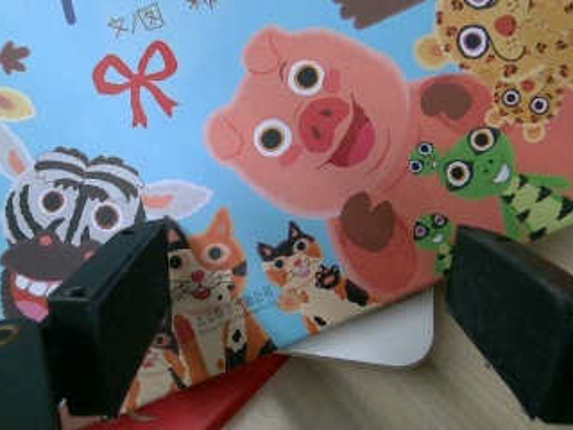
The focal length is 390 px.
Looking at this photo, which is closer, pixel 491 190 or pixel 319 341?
pixel 491 190

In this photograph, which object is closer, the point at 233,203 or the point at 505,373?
the point at 505,373

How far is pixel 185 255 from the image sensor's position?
0.314ft

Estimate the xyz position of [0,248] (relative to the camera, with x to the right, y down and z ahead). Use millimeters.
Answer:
(-72, 8, 95)

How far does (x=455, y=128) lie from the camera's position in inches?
3.80

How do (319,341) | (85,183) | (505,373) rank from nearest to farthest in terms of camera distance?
1. (505,373)
2. (85,183)
3. (319,341)

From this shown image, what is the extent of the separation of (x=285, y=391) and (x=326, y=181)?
0.068 m

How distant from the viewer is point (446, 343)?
4.65 inches

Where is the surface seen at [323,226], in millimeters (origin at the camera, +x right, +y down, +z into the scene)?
(9, 3, 96)

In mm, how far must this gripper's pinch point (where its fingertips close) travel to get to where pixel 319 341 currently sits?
32

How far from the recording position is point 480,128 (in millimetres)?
97

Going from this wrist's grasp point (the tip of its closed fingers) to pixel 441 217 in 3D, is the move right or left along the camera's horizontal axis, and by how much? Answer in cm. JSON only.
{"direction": "right", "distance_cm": 3.4}

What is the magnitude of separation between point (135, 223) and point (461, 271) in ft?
0.255

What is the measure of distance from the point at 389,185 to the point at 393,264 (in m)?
0.019

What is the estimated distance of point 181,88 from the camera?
9.4 cm

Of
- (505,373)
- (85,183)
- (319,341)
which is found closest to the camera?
(505,373)

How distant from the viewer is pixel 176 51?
0.094 meters

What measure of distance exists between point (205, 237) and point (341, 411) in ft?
0.218

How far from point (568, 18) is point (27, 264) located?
0.147 meters

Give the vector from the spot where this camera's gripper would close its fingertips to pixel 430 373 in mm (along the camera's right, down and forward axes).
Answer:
(38, 40, 2)

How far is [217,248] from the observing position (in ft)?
0.314

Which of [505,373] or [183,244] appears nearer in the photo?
[505,373]

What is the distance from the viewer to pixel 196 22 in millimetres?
95

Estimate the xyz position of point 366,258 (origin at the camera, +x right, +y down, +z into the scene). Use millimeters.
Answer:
(19, 11, 96)

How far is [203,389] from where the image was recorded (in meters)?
0.115

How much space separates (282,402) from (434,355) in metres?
0.048

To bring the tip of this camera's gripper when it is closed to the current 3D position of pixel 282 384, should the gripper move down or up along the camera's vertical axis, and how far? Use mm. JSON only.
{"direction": "down", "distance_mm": 47}
